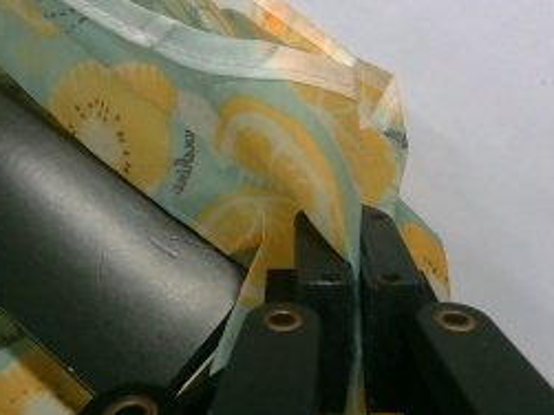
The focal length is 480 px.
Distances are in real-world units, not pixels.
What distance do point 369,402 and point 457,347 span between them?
0.024 meters

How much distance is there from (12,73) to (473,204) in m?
0.183

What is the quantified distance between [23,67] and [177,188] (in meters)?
0.067

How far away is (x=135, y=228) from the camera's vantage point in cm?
12.1

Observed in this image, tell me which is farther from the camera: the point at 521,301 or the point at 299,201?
the point at 521,301

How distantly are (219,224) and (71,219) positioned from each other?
1.88 inches

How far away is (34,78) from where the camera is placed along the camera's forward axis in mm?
143

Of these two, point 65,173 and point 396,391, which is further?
point 65,173

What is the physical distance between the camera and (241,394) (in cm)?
5.6

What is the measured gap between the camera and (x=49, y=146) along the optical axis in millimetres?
136

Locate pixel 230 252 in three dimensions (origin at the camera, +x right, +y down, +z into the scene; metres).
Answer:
(-0.011, 0.011, 0.116)

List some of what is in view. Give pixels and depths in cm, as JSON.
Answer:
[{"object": "fabric", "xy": [349, 239], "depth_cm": 8.9}]

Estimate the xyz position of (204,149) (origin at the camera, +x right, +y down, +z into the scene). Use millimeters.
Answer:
(-17, -13, 112)

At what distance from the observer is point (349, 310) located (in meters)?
0.080

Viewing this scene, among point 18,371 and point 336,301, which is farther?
point 18,371

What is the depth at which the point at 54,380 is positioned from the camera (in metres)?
0.163

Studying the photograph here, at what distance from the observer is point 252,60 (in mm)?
97

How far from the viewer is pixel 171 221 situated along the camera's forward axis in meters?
0.123
